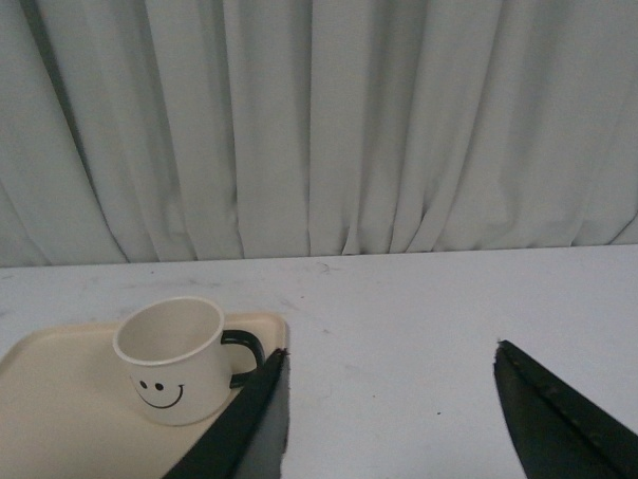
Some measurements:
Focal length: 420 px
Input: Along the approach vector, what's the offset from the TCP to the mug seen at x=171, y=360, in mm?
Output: ~170 mm
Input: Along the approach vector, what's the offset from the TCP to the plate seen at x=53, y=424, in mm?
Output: ~183 mm
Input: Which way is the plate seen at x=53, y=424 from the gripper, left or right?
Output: left
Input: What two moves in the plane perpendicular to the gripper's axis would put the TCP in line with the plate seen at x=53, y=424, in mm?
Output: left by 276 mm; down by 260 mm
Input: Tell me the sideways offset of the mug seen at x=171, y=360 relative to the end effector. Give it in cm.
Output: left by 14.1 cm
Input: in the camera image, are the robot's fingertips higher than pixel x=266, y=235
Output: no
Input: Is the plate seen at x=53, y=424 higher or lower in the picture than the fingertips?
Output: lower
